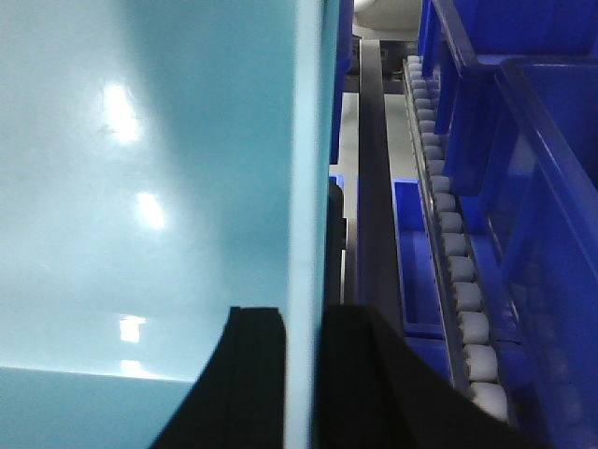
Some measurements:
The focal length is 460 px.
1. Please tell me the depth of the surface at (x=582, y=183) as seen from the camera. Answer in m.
It's about 0.298 m away.
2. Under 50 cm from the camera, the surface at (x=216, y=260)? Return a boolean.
true
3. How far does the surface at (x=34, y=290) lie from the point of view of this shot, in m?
Somewhere near 0.222 m.
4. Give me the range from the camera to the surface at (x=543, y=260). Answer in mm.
Close to 369 mm.
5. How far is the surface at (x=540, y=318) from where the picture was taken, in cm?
Close to 38.0 cm.
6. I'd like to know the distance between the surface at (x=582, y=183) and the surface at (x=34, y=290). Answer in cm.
They're about 32.1 cm apart.
